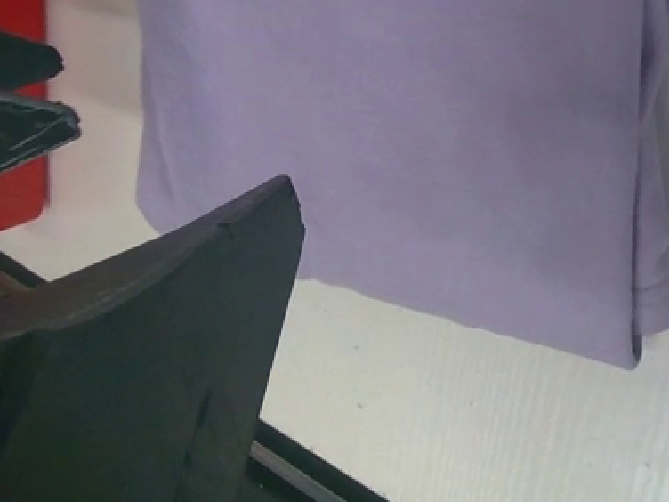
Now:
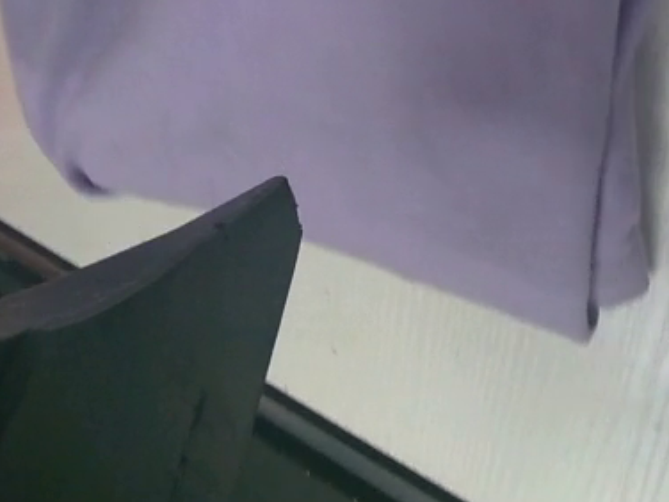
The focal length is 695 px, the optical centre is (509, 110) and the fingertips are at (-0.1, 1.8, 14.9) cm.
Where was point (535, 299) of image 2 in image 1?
[585, 329]
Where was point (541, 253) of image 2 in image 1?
[587, 281]
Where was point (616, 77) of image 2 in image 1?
[642, 117]
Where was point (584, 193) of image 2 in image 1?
[623, 218]
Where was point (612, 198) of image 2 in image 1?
[646, 224]
